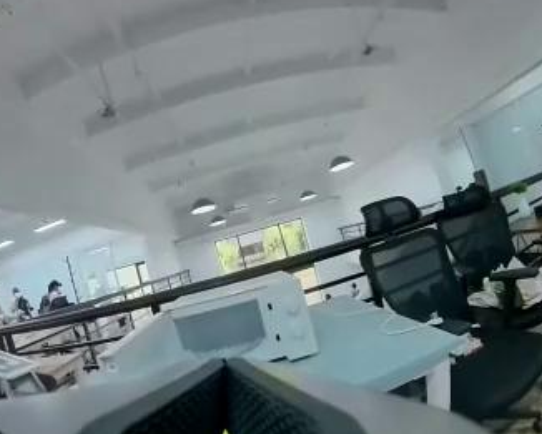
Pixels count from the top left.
The light blue table near column 378, row 333 sits 76 cm from the camera.
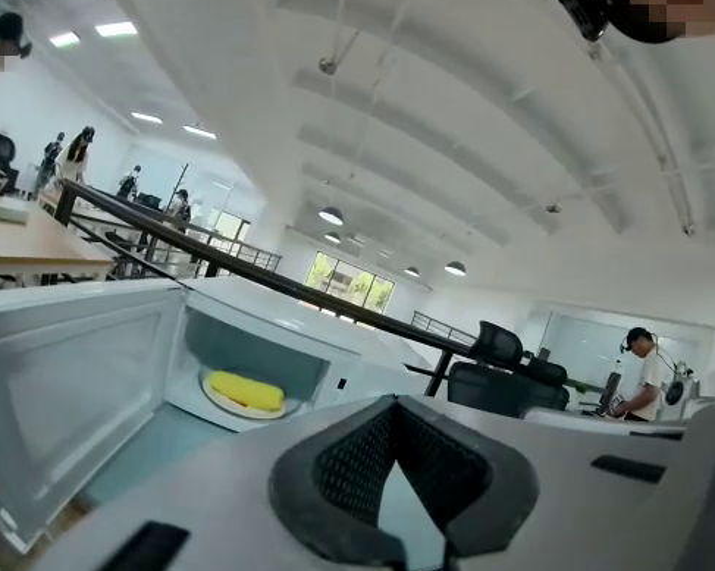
The point at column 551, row 131 sits 174 cm from the camera.
